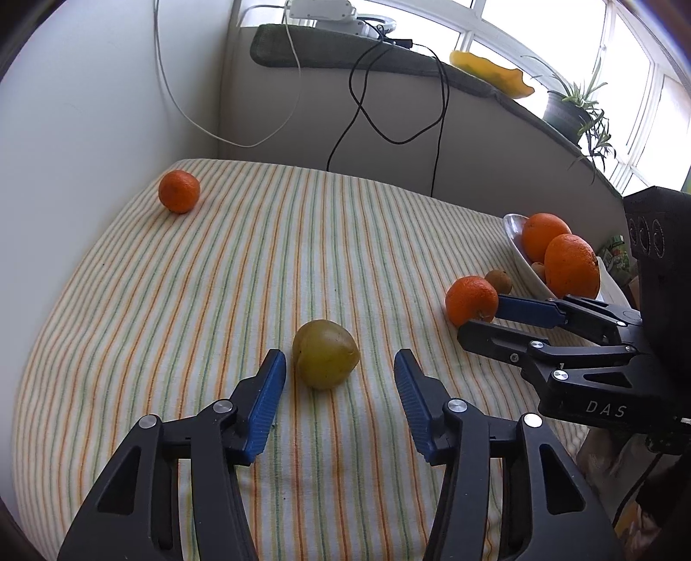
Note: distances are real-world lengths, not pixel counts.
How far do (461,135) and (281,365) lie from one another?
496 millimetres

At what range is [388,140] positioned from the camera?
41.4 centimetres

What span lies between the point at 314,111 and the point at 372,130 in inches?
4.14

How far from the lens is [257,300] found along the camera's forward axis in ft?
0.494

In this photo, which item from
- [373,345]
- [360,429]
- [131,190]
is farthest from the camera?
[131,190]

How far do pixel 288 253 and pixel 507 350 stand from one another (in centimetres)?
14.9

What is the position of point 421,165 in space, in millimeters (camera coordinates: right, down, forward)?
(153, -231, 452)

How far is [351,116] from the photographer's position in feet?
1.242

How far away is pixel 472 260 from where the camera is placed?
23.1 cm

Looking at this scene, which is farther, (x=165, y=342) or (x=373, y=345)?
(x=373, y=345)

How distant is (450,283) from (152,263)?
0.731 feet

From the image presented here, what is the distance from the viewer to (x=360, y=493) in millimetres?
91

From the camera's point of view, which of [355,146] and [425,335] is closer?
[425,335]

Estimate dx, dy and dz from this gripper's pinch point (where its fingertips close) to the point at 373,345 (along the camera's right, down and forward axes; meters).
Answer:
(0.019, -0.002, 0.019)

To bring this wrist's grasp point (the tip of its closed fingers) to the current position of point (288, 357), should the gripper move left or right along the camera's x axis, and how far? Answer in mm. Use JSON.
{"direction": "left", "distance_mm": 26}

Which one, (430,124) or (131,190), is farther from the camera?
(430,124)

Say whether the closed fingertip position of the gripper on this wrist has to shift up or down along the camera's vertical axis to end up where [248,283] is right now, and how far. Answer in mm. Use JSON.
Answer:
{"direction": "up", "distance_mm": 37}

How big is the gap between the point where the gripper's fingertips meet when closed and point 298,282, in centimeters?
5.9

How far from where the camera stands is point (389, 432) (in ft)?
0.373

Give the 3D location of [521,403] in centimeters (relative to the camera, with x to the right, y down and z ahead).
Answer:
(12.1, 7.8, 13.5)

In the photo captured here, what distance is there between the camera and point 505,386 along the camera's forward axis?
0.470 ft

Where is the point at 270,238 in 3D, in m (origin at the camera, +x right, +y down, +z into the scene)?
(-0.052, -0.036, 0.189)

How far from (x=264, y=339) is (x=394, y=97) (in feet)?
1.396

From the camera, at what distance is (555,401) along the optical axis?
0.071m

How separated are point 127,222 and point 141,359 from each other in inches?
5.31

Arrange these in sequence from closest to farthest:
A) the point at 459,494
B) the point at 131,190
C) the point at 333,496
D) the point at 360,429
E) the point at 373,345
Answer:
the point at 459,494
the point at 333,496
the point at 360,429
the point at 373,345
the point at 131,190

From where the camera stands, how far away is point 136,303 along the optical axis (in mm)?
127
